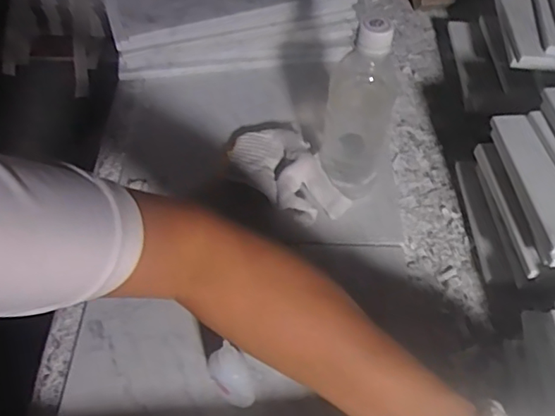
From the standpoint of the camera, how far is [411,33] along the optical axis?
80.3 cm

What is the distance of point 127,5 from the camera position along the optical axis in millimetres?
675

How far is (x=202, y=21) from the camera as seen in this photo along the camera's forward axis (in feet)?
2.17

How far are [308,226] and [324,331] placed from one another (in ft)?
0.77

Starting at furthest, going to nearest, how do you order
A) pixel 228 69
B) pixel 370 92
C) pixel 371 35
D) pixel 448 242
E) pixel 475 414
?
pixel 228 69 → pixel 448 242 → pixel 370 92 → pixel 371 35 → pixel 475 414

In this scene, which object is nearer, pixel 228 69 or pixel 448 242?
pixel 448 242

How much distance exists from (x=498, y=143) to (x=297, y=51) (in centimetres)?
31.2

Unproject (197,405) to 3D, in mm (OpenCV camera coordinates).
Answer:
(-66, 163, 471)

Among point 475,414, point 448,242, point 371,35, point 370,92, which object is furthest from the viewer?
point 448,242

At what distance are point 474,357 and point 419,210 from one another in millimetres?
173

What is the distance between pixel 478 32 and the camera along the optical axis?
2.408ft

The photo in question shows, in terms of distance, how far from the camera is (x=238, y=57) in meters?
0.73

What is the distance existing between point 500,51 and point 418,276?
1.036 feet

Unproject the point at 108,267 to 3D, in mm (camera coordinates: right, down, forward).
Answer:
(-86, 30, 289)

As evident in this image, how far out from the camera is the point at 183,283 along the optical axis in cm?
33.4

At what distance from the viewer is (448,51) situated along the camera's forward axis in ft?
2.59

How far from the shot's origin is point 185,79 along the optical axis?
28.76 inches

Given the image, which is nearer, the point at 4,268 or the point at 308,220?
the point at 4,268

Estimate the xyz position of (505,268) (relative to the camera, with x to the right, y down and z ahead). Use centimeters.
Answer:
(22.5, 5.9, 54.4)

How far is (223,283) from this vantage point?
1.097 ft

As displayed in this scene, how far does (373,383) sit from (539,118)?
1.078ft

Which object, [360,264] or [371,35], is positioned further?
[360,264]

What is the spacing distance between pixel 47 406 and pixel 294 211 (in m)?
0.28
